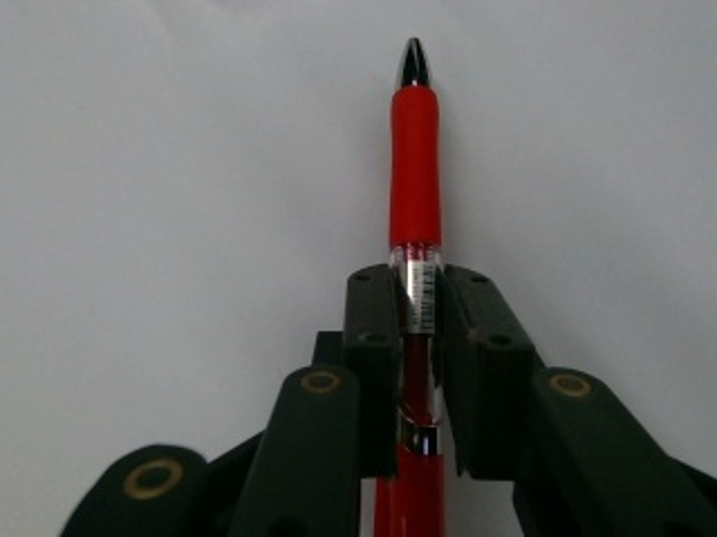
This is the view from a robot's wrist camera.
The depth of the surface at (527, 406) is 2.7 inches.
The red pen at (415, 191) appears at a camera distance of 3.6 inches.
The estimated distance from the surface at (334, 168) to the red pen at (415, 191) is 1.8 inches.
